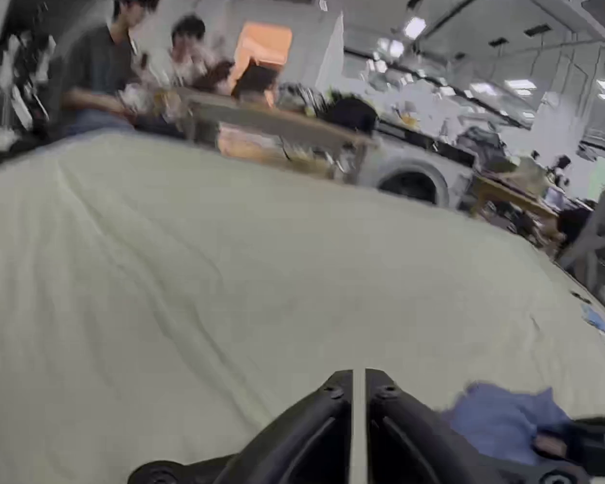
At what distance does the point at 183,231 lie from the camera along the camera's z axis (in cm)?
41.3

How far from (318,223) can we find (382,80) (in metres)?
7.935

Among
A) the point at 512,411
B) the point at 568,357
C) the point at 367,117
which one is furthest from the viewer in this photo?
the point at 367,117

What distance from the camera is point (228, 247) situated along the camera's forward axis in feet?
1.336

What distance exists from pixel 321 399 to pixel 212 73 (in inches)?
49.33

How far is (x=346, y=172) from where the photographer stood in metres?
1.405

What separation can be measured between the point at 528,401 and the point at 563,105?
7.301m

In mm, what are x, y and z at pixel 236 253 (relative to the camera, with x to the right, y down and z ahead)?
(-96, 16, 400)

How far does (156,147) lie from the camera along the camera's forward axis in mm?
822

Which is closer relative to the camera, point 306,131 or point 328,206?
point 328,206

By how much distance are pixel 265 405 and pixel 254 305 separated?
5.02 inches

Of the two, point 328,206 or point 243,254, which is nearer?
point 243,254

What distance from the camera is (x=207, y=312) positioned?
285 mm

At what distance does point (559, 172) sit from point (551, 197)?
2.718 metres

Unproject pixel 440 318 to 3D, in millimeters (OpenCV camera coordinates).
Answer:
(204, 116, 367)

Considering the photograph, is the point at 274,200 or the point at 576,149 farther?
the point at 576,149

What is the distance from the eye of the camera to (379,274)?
443mm

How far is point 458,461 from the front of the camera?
1.86 inches

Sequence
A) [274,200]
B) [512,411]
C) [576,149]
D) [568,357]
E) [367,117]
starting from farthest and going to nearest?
[576,149] > [367,117] > [274,200] > [568,357] > [512,411]

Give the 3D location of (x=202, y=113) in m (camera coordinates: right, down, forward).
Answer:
(-0.518, -0.629, 1.245)

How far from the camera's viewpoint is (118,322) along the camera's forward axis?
0.781ft

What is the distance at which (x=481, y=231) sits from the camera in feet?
2.951

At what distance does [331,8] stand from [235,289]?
6.610m
